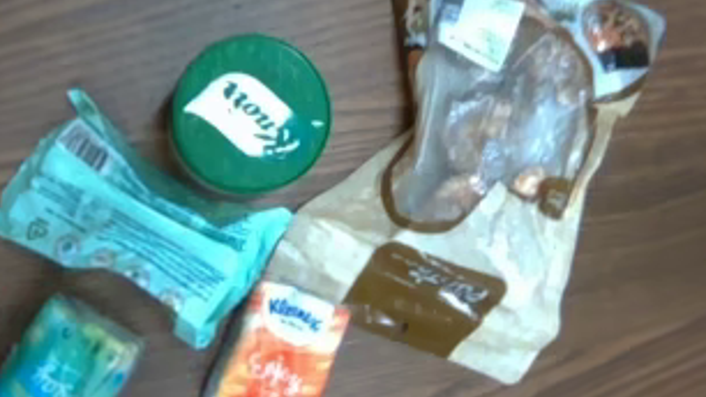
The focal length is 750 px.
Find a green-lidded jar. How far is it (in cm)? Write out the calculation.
Position in the image: (250, 105)
Opposite edges: (171, 116), (331, 116)
Size in the image = 331 - 171 = 160 px
Physical size: about 6.5 cm
Depth = focal length * physical size / size in the image = 750 * 6.5 / 160 = 30.5 cm
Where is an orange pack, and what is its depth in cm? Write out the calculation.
Position in the image: (271, 379)
Opposite edges: (231, 344), (325, 382)
Size in the image = sqrt((325 - 231)^2 + (382 - 344)^2) = 101 px
Physical size: about 5.0 cm
Depth = focal length * physical size / size in the image = 750 * 5.0 / 101 = 37.1 cm
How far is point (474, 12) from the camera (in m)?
0.38
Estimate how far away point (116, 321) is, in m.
0.38
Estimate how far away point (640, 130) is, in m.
0.44
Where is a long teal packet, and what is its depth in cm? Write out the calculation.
Position in the image: (95, 208)
Opposite edges: (28, 157), (250, 286)
Size in the image = sqrt((250 - 28)^2 + (286 - 157)^2) = 257 px
Physical size: about 12.2 cm
Depth = focal length * physical size / size in the image = 750 * 12.2 / 257 = 35.6 cm
